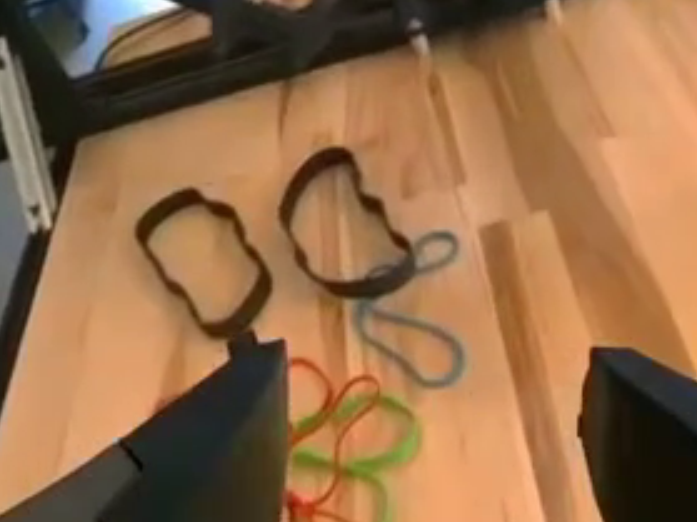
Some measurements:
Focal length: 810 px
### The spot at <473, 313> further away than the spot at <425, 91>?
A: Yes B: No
B

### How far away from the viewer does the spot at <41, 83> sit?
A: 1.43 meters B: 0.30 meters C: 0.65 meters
C

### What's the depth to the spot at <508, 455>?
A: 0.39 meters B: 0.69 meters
A

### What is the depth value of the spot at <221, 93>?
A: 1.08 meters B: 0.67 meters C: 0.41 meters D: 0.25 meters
B

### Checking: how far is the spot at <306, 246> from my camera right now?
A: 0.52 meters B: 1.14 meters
A

